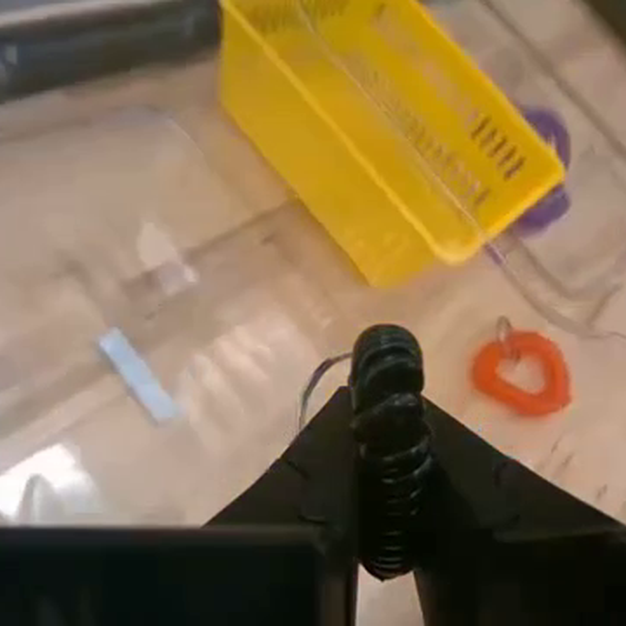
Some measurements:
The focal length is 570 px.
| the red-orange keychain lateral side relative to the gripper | Right. |
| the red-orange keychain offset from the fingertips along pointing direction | 17 cm. |
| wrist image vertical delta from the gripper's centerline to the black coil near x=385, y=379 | Up by 2 cm. |
